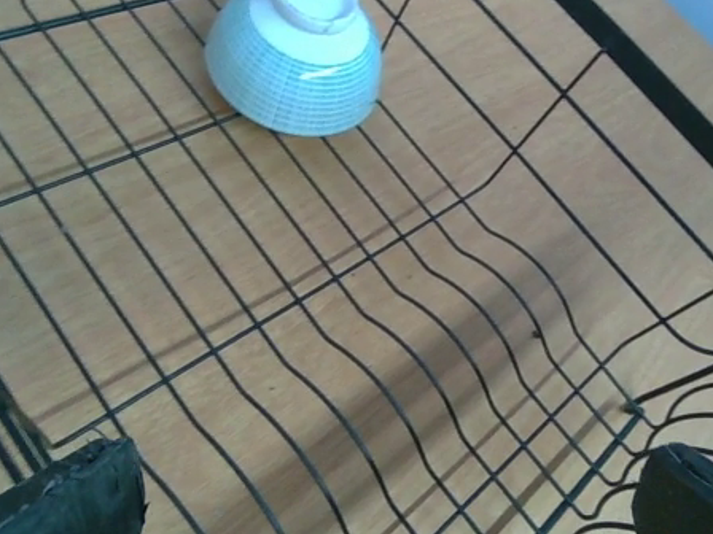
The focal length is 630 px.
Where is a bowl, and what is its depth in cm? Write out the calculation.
Position in the image: (295, 46)
Edge pixels: (223, 94), (371, 20)
Span in pixels = sqrt((371 - 223)^2 + (94 - 20)^2) = 165 px
True span: about 9.9 cm
Depth = focal length * true span / span in pixels = 630 * 9.9 / 165 = 37.8 cm
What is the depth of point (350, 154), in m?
0.413
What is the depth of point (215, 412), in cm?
30.7
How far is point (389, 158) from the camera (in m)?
0.424
